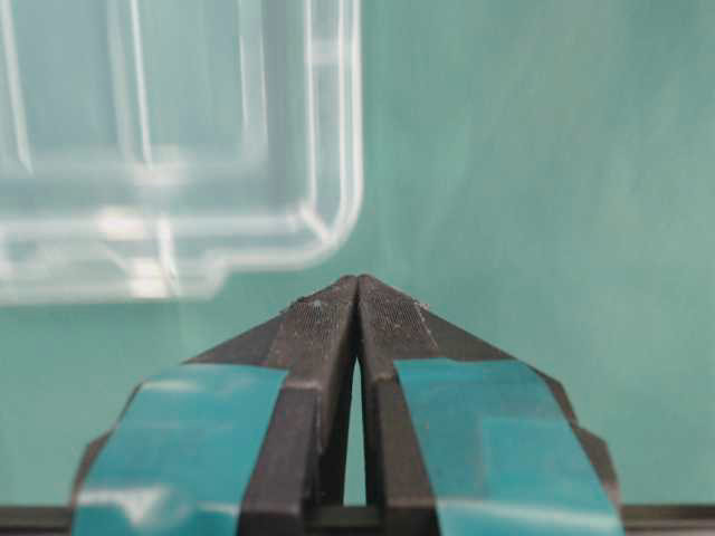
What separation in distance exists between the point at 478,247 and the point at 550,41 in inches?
3.22

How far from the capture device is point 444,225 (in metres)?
0.279

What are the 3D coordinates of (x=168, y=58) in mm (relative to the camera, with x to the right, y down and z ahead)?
(-65, -76, 262)

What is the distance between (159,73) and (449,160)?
0.374 ft

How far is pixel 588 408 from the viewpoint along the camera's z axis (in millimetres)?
297

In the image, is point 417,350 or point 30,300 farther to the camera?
point 30,300

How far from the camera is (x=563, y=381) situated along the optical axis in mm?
294

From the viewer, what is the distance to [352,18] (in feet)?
0.856

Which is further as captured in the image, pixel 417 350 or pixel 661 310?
pixel 661 310

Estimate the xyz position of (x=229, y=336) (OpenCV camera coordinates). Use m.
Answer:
(-0.046, 0.030, 0.286)

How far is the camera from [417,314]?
118mm

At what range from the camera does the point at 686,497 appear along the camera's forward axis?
30.7 cm

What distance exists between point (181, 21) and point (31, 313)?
0.421 feet

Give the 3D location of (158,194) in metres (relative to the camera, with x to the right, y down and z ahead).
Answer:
(-0.072, -0.026, 0.273)

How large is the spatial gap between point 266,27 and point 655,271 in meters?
0.180

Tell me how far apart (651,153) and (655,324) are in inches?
2.74

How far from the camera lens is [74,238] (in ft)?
0.906

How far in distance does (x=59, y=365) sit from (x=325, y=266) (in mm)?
115

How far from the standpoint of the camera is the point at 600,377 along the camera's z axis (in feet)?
0.965

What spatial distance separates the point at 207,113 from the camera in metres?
0.267

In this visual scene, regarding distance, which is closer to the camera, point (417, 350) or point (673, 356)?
point (417, 350)
